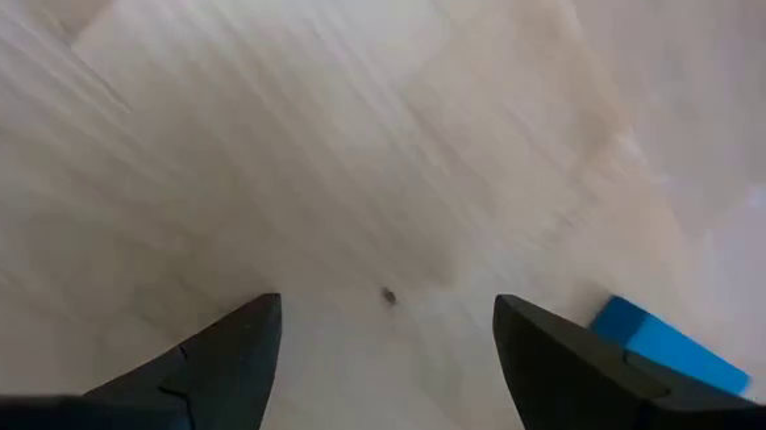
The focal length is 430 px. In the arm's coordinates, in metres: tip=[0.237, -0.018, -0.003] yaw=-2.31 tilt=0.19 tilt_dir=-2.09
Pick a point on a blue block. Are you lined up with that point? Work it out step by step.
Blue block: pixel (627, 325)
Spot straight below the gripper: (379, 294)
Error right in the image: about 0.076 m
Error up in the image: about -0.013 m
Image right, in the arm's axes = (cos(yaw), sin(yaw)) = (cos(-2.31), sin(-2.31)) = (-0.674, -0.739)
Image up, in the arm's axes = (-sin(yaw), cos(yaw)) = (0.739, -0.674)
Move = error right * image right + error up * image up = 0.076 * (-0.674, -0.739) + (-0.013) * (0.739, -0.674) = (-0.061, -0.047) m
Target = tip + move = (0.237, -0.018) + (-0.061, -0.047) = (0.176, -0.065) m
Distance to move = sqrt((-0.061)^2 + (-0.047)^2) = 0.077 m
Lined up (within 0.02 m)? 0.077 >= 0.02, so no
